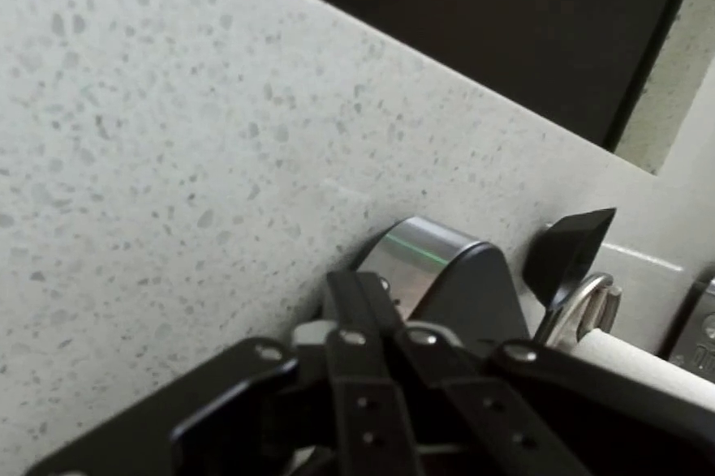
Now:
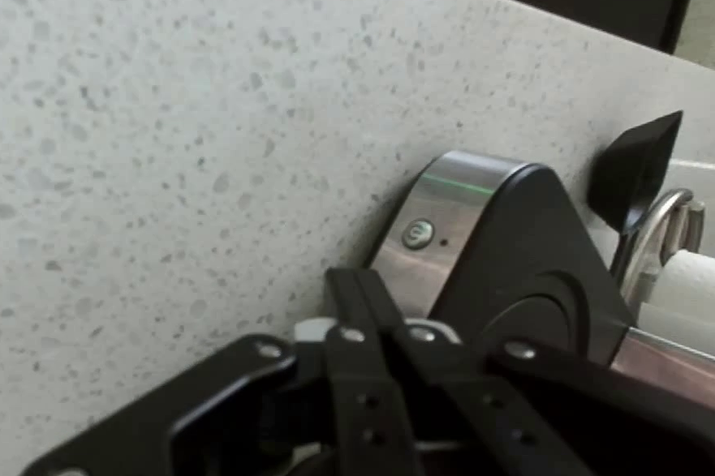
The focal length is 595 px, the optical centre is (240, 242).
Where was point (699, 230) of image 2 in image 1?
[613, 313]
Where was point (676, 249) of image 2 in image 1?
[591, 327]
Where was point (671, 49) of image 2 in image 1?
[613, 148]
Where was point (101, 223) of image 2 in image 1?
[90, 242]
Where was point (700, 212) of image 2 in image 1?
[617, 296]
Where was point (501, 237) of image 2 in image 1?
[447, 305]
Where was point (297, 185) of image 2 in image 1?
[273, 229]
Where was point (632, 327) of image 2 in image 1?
hidden
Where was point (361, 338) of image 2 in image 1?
on the gripper
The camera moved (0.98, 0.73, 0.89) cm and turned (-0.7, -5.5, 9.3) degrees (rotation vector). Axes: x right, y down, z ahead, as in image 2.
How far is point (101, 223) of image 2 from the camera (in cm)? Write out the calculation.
In image 1: (90, 242)
Lens distortion: small
Corrected for the turn = (90, 242) rotated by (0.7, 5.5, -9.3) degrees = (151, 254)
Disparity in x = 151 - 101 = 50 px
Pixels from centre = 151 - 240 = -89 px
Depth = (focal length * move right - pixels from centre * move ahead) / disparity = (595 * 0.98 - (-89) * 0.89) / 50 = (583.1 - (-79.21)) / 50 = 662.31 / 50 = 13.2 cm
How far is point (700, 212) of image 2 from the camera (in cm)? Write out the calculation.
In image 1: (617, 296)
Lens distortion: small
Corrected for the turn = (617, 296) rotated by (0.7, 5.5, -9.3) degrees = (706, 221)
Disparity in y = 221 - 212 = 9 px, too small to triangulate
Depth by eye ~ 40.4 cm
